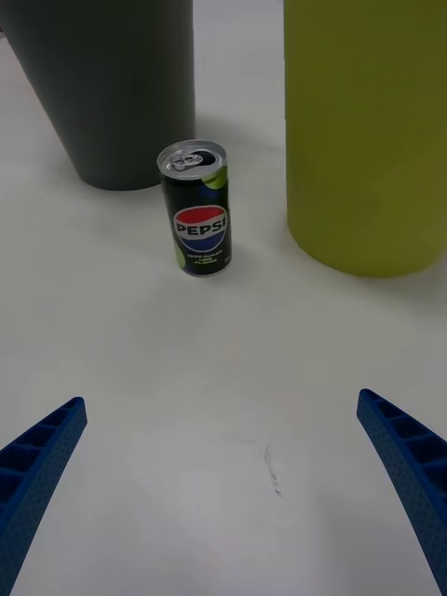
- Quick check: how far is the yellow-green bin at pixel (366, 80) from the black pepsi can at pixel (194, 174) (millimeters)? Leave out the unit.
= 120
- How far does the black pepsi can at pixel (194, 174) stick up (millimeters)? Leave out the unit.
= 101
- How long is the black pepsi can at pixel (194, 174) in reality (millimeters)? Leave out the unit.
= 111
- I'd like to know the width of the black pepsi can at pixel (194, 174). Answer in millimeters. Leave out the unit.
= 48
